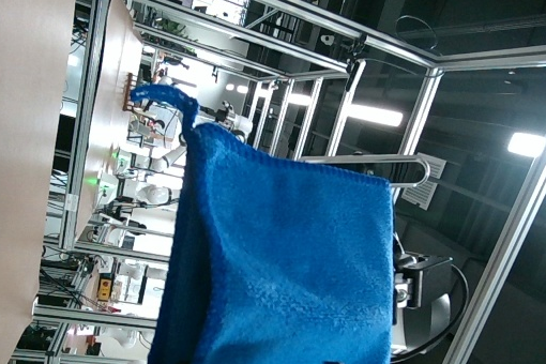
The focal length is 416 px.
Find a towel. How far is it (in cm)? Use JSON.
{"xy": [281, 302], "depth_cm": 15.0}
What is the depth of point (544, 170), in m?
0.93
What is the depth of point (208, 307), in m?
0.14
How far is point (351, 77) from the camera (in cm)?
135.3
